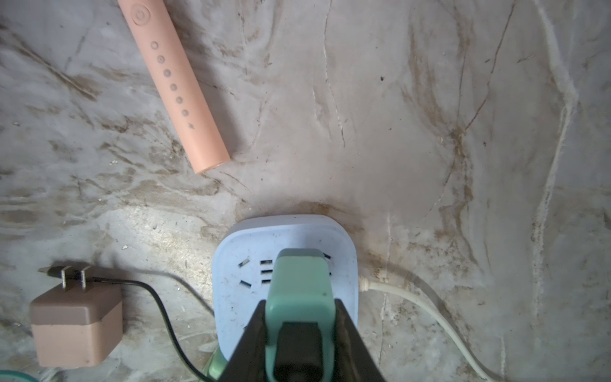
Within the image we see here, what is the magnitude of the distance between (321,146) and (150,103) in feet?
0.402

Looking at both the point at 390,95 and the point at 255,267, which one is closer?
the point at 255,267

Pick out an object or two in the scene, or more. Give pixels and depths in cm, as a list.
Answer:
- green plug [299,274]: 9.1 cm
- blue strip [245,241]: 13.3 cm

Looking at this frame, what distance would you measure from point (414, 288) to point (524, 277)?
0.102 meters

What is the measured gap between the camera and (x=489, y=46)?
16.2 centimetres

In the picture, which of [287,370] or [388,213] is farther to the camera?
[388,213]

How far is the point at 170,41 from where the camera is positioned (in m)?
0.127

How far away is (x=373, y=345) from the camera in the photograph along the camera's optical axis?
0.186m

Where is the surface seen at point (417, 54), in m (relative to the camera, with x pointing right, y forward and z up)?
(0.086, 0.158, 0.093)

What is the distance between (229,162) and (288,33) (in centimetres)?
9.4

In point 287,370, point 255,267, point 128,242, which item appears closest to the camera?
point 287,370

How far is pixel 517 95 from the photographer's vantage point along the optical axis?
6.63 inches

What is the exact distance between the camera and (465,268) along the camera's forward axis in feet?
0.602

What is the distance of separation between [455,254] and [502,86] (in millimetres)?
130

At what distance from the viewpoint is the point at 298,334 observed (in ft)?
0.235

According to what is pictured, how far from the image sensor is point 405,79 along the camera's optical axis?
160 millimetres

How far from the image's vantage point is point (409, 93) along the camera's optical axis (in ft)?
0.529

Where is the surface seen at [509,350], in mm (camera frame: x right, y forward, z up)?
(193, 198, -139)
